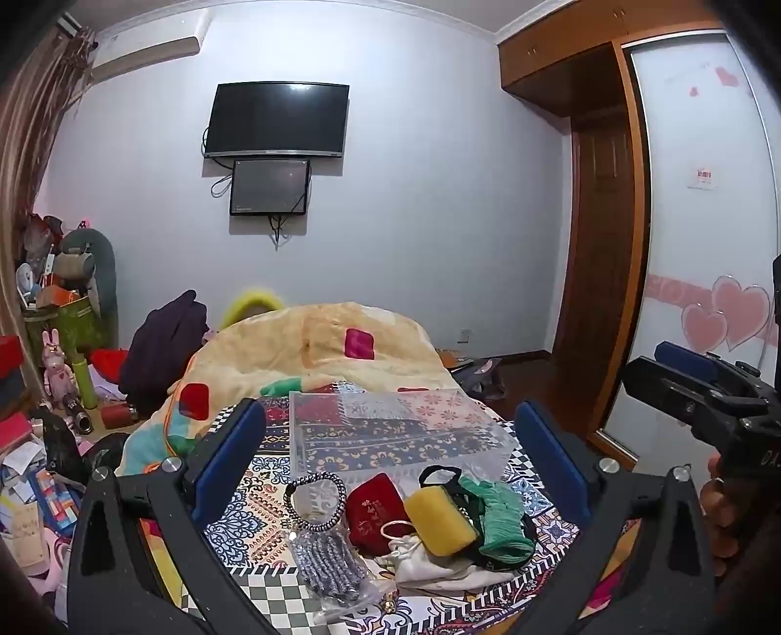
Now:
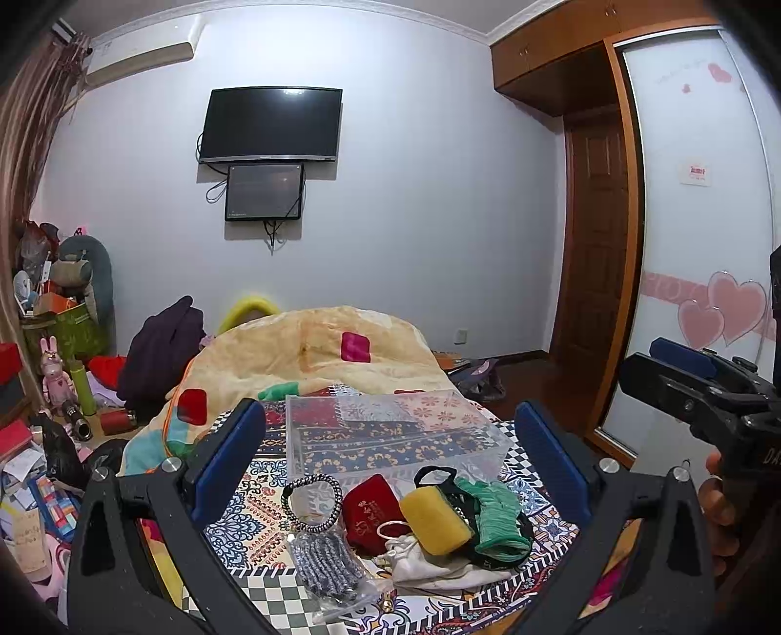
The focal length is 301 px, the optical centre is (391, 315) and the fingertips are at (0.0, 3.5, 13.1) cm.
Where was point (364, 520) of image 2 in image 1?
[367, 519]
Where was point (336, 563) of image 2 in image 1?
[338, 563]
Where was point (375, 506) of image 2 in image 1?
[379, 506]
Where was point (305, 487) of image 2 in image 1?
[308, 485]
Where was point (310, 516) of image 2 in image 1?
[313, 514]
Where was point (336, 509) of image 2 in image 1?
[340, 508]
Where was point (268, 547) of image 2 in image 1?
[269, 545]
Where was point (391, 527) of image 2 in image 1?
[394, 527]
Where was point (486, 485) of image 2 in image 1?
[491, 486]
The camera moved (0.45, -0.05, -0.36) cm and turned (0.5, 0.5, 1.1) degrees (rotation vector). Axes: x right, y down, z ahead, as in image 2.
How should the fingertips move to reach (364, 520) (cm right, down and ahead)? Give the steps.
In image 1: (367, 519)
Lens distortion: too large to triangulate
Depth ≈ 22.2 cm
Right of the camera ≈ -2.4 cm
Down from the camera ≈ 18.2 cm
Offset = (right, down, depth) − fingertips = (-2.4, 18.2, 22.2) − (0.0, 3.5, 13.1) = (-2.4, 14.7, 9.1) cm
Would closing now pinch that exact spot? no
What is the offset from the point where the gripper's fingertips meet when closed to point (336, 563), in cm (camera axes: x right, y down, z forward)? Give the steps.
In image 1: (338, 563)
Lens distortion: too large to triangulate
Depth ≈ 18.3 cm
Right of the camera ≈ -4.6 cm
Down from the camera ≈ 20.5 cm
Offset = (right, down, depth) − fingertips = (-4.6, 20.5, 18.3) − (0.0, 3.5, 13.1) = (-4.6, 17.0, 5.2) cm
Would closing now pinch that exact spot? no
